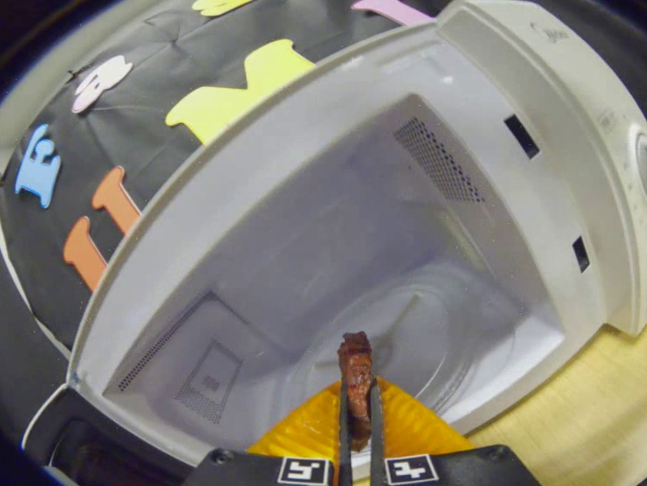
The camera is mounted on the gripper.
Query: Need to know the nearer one: the surface at <295, 325> or the surface at <250, 422>. Use a full sentence.
Result: From the camera's viewpoint, the closer of the surface at <295, 325> and the surface at <250, 422> is the surface at <250, 422>.
Query: which one closer to camera, the surface at <206, 98> or the surface at <319, 262>? Use a full sentence.
Result: Comparing the surface at <206, 98> with the surface at <319, 262>, the nearer to the camera is the surface at <319, 262>.
Query: Given 30 cm, is the surface at <467, 417> nearer the camera than that? Answer yes or no.
Result: Yes
Query: Give me the depth of the surface at <333, 264>. A rough figure will do. Use a full sentence.
Result: The distance from the camera to the surface at <333, 264> is 39 cm.
Query: What depth would a depth sensor at the camera report for the surface at <193, 380>? A rough figure will do. Tell me briefly.
Result: The depth of the surface at <193, 380> is 24 cm.
